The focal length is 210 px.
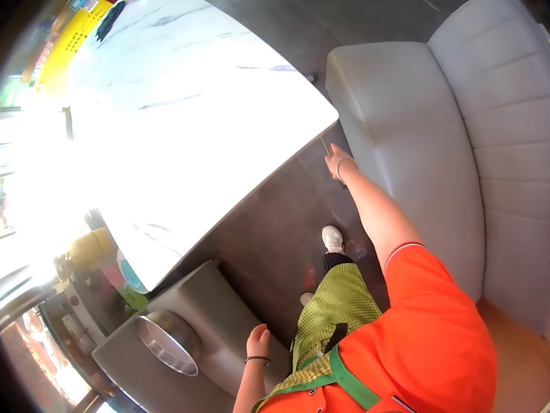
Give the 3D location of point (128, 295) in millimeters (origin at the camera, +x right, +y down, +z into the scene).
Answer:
(-904, 516, 964)

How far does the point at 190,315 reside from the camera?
2.553 ft

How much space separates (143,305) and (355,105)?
1.444 metres

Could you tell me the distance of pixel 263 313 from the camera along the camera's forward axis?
1.292 m

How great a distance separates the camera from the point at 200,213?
1.280ft

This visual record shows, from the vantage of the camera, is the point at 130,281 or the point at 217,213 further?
the point at 130,281

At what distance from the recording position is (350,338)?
24.8 centimetres

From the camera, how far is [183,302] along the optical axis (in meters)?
0.786

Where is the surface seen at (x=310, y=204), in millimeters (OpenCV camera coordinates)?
(176, -8, 1052)

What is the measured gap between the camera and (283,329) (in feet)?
4.432

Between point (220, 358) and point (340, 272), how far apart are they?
0.698 metres

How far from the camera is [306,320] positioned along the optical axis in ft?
2.018

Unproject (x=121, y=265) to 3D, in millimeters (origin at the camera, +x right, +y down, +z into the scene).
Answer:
(-860, 307, 906)

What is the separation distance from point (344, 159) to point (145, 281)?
1.889 feet

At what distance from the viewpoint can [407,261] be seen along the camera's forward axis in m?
0.228

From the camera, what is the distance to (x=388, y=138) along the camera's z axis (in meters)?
0.536

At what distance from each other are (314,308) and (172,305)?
614mm

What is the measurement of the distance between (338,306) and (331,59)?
791 millimetres

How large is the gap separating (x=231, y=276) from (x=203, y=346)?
477 mm
